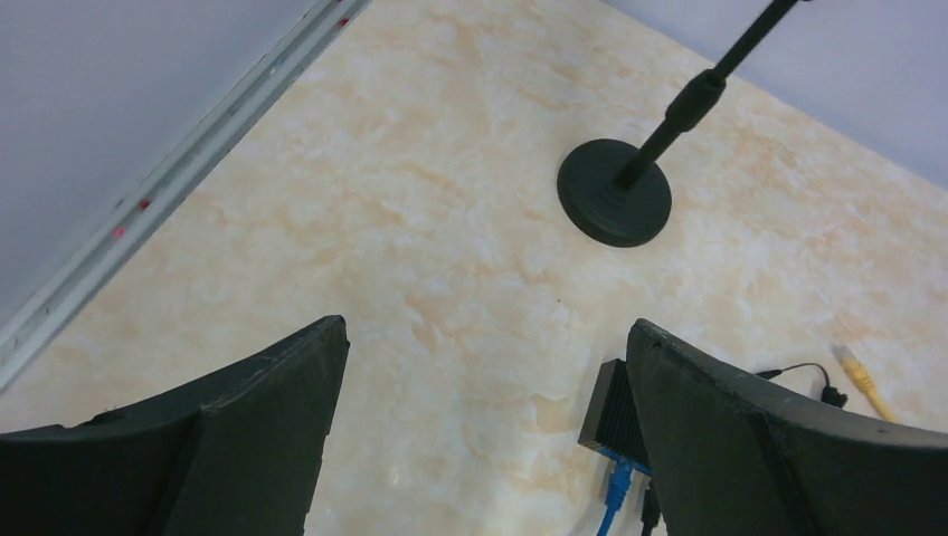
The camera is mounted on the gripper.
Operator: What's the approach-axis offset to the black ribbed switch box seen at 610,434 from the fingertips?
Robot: About 4.8 centimetres.
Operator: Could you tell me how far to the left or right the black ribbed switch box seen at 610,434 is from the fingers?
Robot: Right 9.1 centimetres.
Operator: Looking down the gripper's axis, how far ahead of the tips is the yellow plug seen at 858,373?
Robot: About 12.3 centimetres.
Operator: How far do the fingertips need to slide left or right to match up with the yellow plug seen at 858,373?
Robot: Right 33.7 centimetres.
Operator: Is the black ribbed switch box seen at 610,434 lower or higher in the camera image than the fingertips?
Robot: Lower.
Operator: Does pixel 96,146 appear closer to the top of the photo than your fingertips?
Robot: Yes.
